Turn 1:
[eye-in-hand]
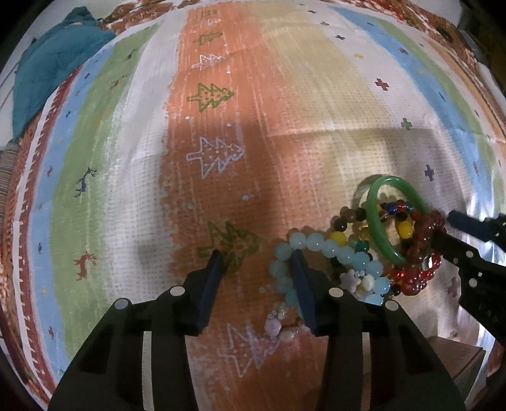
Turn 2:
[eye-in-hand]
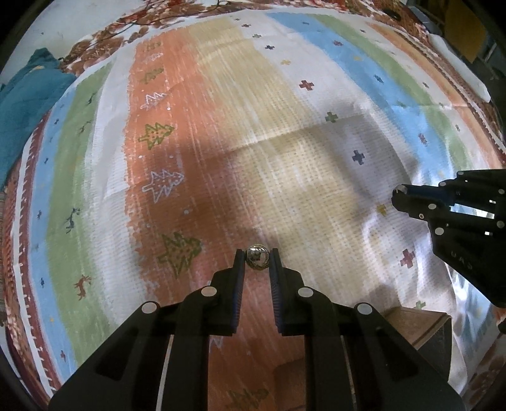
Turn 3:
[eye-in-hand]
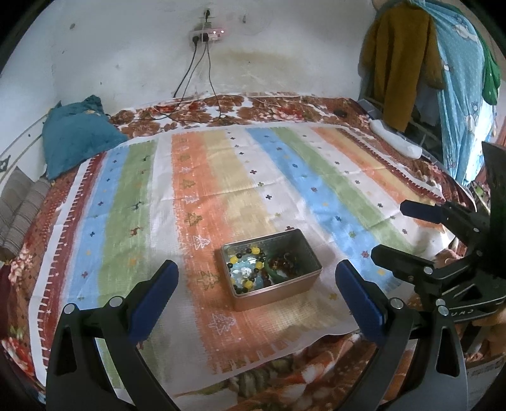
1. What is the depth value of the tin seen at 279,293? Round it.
Around 27 centimeters
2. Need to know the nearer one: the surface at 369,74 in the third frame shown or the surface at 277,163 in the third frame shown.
The surface at 277,163 in the third frame shown
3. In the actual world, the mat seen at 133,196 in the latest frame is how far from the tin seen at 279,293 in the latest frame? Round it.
Around 43 centimeters
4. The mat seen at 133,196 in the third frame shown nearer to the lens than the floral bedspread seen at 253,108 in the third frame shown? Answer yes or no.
Yes
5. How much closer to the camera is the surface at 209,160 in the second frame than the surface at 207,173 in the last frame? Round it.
37 centimeters
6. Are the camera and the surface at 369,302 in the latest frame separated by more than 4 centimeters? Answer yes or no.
Yes
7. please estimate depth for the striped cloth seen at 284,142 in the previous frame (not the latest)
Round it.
Around 18 centimeters
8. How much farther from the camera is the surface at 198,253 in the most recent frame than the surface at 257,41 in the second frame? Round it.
11 centimeters
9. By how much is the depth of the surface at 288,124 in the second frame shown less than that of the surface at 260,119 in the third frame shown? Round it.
71 centimeters
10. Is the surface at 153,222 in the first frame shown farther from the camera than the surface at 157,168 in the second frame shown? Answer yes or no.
No
